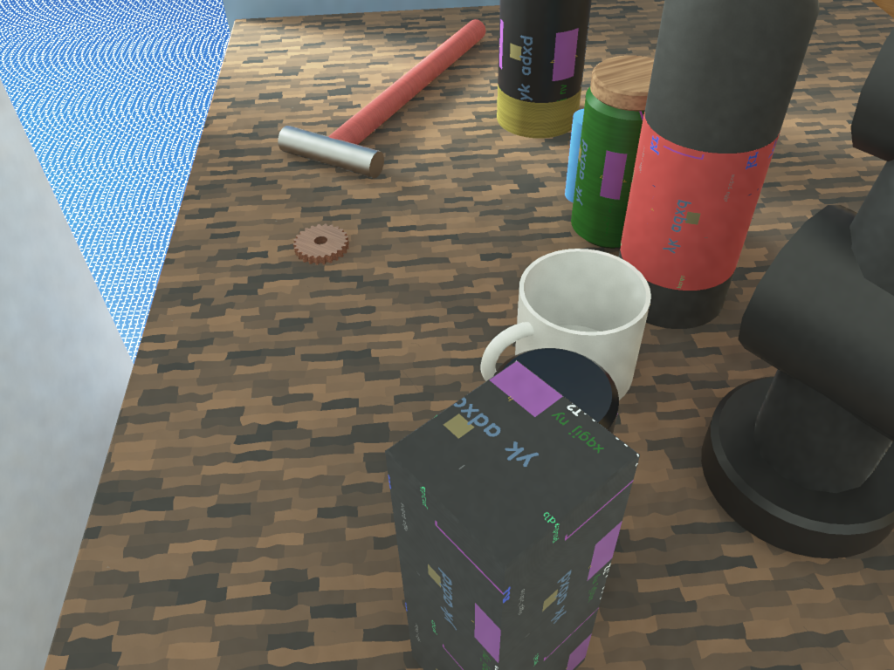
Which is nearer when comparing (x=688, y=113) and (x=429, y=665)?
(x=429, y=665)

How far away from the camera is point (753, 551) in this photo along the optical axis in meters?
0.447

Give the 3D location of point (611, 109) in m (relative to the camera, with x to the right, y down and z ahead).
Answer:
(0.124, -0.170, 0.565)

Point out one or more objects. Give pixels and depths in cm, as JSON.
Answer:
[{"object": "jar", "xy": [609, 147], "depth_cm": 58.2}, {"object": "mug", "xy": [580, 305], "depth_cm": 56.6}]

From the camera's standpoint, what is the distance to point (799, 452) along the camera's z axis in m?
0.424

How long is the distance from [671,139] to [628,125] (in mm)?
88

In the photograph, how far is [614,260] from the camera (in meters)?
0.525

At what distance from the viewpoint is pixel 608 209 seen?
619 mm

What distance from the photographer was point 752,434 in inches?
18.31

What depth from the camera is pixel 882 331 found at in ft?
1.137

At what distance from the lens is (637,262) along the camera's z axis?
56.0cm

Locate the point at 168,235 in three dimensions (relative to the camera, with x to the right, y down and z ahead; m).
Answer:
(-0.702, -0.249, 1.888)

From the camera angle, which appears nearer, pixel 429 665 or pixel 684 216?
pixel 429 665

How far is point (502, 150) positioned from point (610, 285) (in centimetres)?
28.3

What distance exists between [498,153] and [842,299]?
18.17 inches

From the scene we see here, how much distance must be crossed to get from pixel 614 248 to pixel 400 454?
428 millimetres

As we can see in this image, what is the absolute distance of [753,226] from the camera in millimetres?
671

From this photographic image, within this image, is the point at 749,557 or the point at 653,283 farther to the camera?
the point at 653,283
